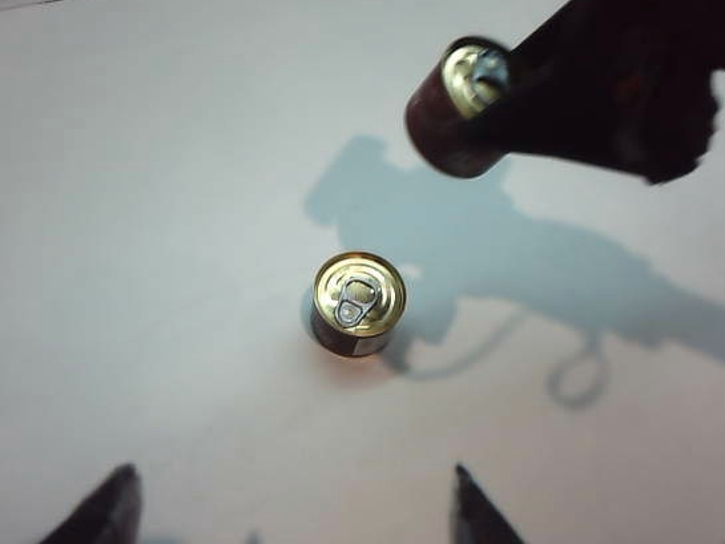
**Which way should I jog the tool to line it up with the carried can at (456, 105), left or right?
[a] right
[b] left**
[a]

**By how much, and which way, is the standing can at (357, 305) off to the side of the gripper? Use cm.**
1.0 cm right.

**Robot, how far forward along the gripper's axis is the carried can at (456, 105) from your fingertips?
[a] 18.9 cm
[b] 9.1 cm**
[a]

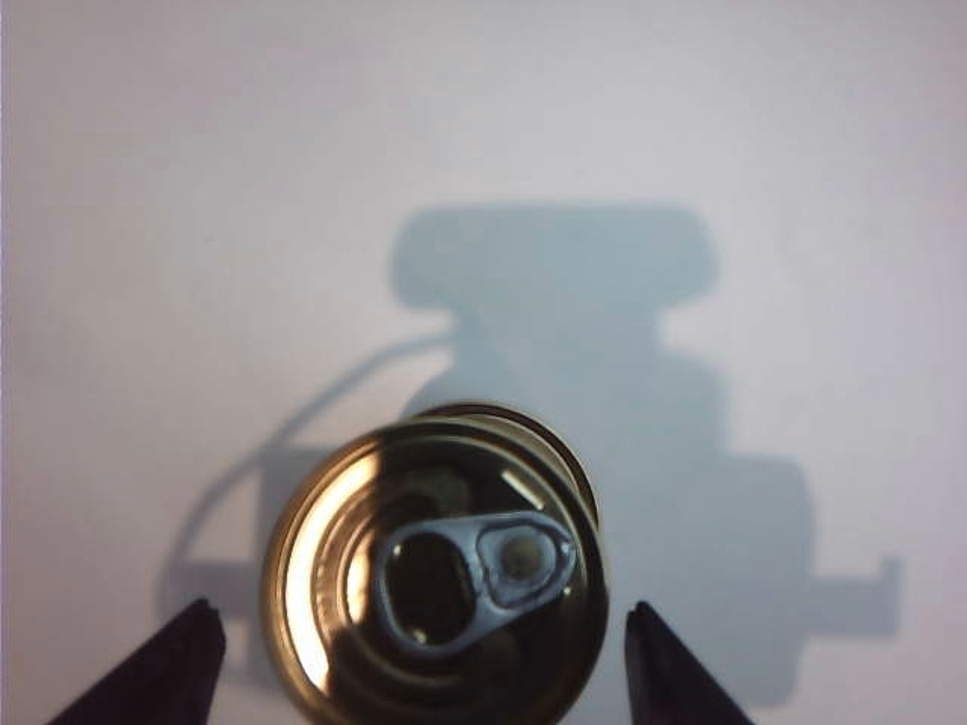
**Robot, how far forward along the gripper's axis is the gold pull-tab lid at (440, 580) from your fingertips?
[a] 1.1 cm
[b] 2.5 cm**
[a]

